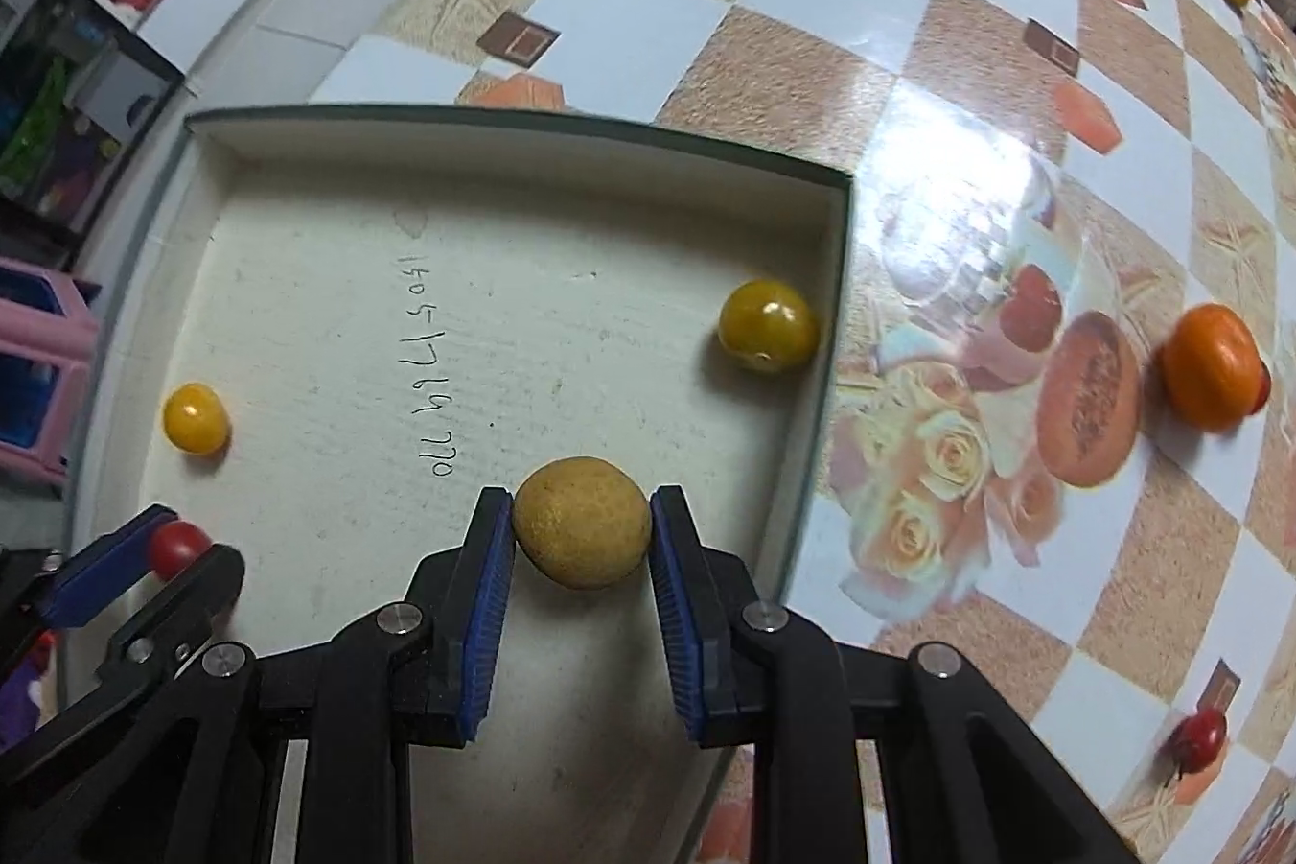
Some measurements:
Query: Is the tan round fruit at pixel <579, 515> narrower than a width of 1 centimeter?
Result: No.
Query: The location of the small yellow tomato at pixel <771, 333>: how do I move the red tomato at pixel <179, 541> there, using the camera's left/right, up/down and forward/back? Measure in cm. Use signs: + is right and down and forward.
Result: (+16.2, -6.0, -1.8)
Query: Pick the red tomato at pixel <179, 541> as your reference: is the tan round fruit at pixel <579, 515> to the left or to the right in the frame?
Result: right
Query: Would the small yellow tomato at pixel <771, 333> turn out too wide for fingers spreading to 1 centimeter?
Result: Yes.
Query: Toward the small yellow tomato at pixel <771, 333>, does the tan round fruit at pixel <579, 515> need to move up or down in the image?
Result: up
